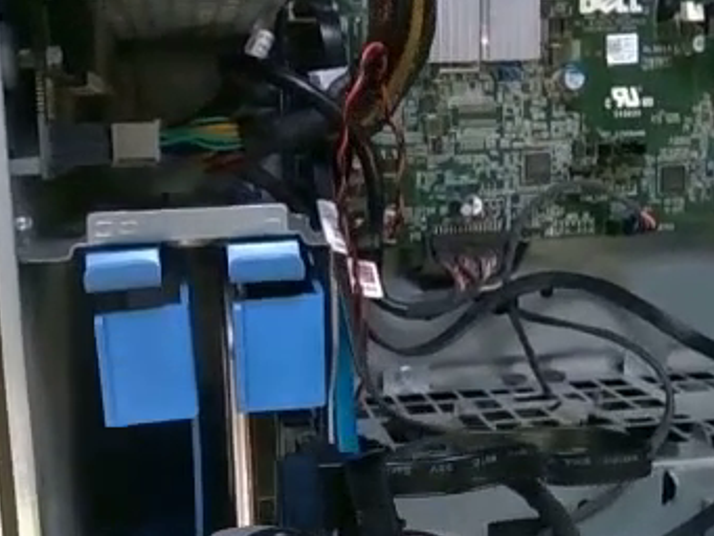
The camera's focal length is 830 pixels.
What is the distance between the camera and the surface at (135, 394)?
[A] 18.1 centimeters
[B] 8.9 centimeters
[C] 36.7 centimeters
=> A
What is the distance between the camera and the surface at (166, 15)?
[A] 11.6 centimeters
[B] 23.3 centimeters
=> B
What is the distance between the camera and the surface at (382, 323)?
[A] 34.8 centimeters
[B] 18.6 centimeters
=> A
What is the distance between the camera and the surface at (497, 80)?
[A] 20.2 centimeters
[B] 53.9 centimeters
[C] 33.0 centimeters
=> C
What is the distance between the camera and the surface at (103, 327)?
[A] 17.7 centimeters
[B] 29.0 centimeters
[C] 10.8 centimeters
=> A
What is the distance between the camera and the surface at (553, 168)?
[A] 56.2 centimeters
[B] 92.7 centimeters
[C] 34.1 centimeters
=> C
